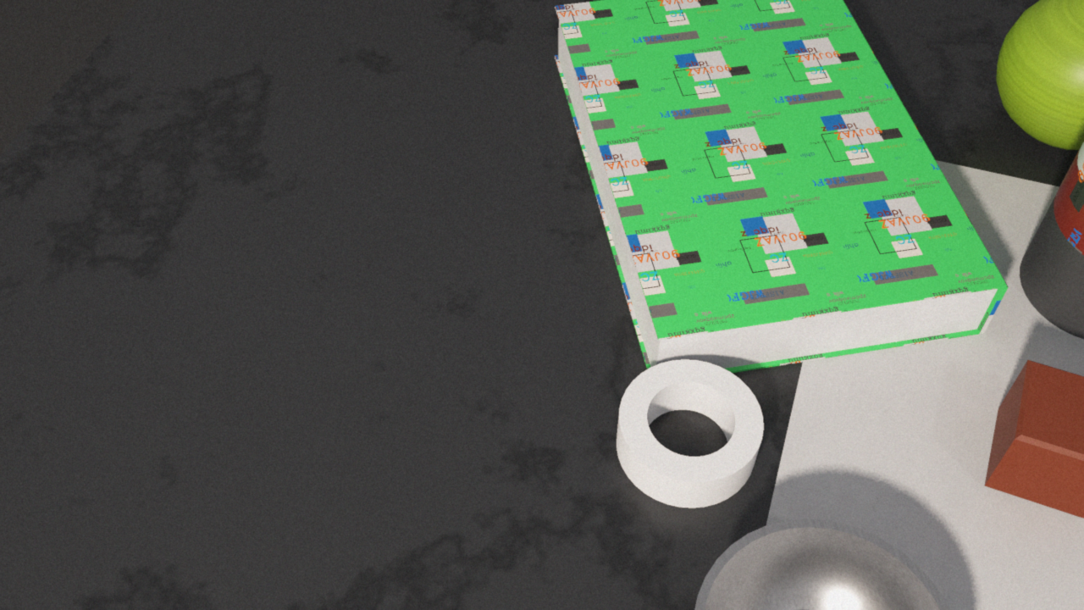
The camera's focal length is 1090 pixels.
Distance from the book at (765, 184) to the roll of tape at (704, 398)?
A) 0.099 m
B) 0.052 m
C) 0.366 m
D) 0.191 m
Answer: A
width of the roll of tape?
A) 0.106 m
B) 0.024 m
C) 0.222 m
D) 0.051 m
Answer: D
